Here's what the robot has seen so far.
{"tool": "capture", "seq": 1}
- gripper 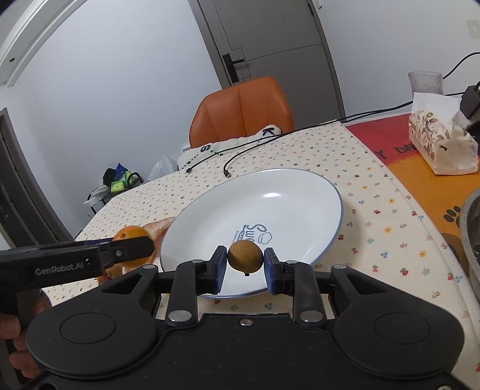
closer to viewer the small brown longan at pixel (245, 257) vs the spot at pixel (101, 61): small brown longan at pixel (245, 257)
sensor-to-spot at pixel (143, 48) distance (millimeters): 1365
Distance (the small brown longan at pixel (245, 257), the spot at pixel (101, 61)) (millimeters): 2151
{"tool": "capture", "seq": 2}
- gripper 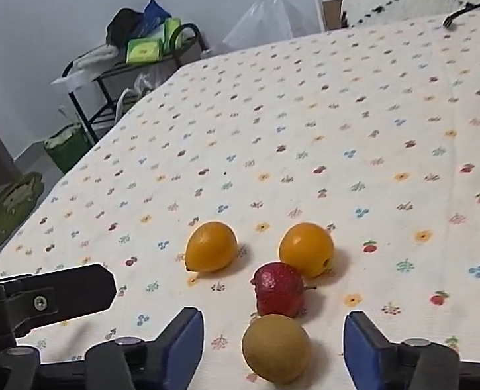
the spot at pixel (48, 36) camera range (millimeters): 2196
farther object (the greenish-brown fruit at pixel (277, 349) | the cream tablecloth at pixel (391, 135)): cream tablecloth
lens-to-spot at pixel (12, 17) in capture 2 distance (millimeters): 2192
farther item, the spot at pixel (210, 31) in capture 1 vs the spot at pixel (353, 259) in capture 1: spot at pixel (210, 31) in capture 1
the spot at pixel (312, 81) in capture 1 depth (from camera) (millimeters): 1515
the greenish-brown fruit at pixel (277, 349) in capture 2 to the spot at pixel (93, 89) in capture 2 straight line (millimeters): 2028
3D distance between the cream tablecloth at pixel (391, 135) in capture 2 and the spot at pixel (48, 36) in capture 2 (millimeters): 2282
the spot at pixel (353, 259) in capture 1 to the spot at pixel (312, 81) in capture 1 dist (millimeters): 1688
